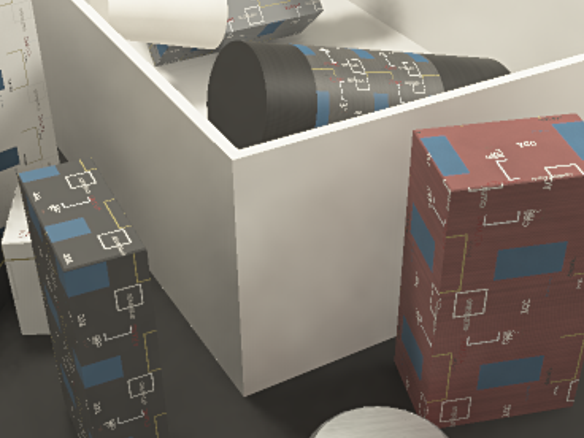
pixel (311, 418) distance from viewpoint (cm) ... 57.9
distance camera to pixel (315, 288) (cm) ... 57.8
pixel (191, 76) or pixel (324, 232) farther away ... pixel (191, 76)
